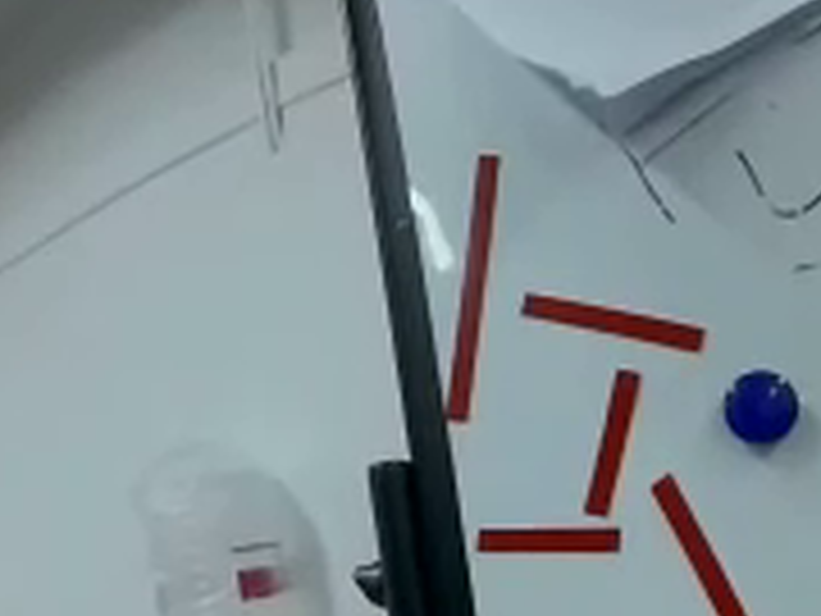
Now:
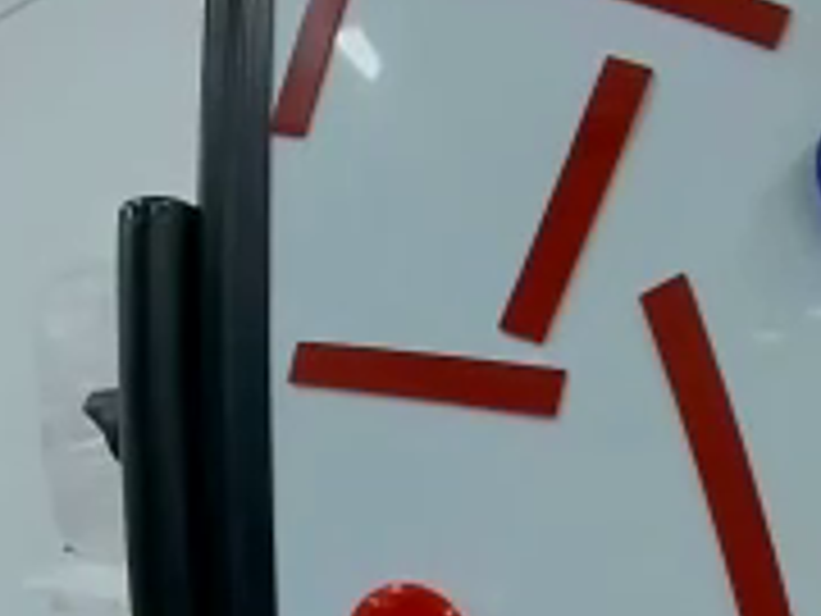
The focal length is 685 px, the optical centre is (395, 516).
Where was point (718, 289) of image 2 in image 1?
[687, 478]
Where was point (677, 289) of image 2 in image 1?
[668, 481]
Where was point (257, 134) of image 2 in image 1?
[438, 420]
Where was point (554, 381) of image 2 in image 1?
[615, 534]
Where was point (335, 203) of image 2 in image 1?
[485, 454]
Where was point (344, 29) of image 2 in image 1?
[477, 359]
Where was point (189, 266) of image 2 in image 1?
[413, 495]
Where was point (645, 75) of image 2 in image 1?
[636, 377]
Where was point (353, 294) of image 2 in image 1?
[503, 502]
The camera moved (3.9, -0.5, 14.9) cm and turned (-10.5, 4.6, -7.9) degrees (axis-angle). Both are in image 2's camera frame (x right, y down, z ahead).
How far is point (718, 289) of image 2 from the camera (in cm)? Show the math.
Same point in image 1: (687, 478)
Lens distortion: too large to triangulate
Estimated depth: about 12.7 cm
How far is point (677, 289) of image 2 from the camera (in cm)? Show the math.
Same point in image 1: (668, 481)
Lens distortion: too large to triangulate
Estimated depth: about 12.9 cm
